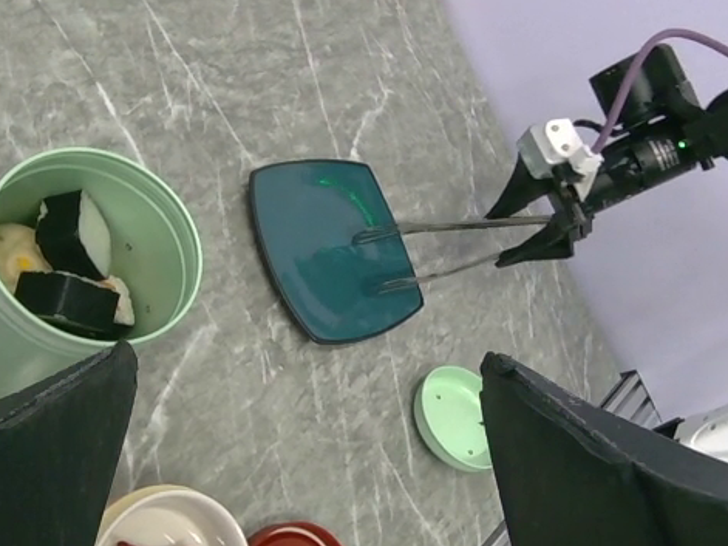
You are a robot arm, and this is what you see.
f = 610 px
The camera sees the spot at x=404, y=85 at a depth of 81.9 centimeters.
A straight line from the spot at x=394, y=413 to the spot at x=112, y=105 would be 38.1 centimeters long.
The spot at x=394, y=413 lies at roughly 59.6 centimeters from the camera.
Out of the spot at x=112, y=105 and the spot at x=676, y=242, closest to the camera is the spot at x=112, y=105.
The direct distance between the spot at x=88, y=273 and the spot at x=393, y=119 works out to 52.3 centimeters.
